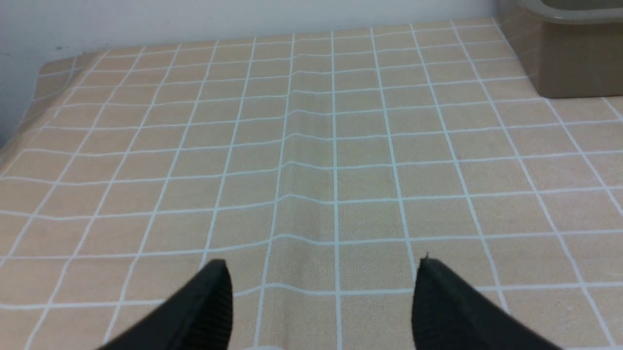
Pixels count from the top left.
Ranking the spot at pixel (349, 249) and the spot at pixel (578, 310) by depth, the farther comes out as the spot at pixel (349, 249).
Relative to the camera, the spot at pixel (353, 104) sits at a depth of 43cm.
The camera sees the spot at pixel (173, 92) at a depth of 48cm.
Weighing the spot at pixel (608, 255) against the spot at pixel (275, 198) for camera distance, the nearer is the spot at pixel (608, 255).
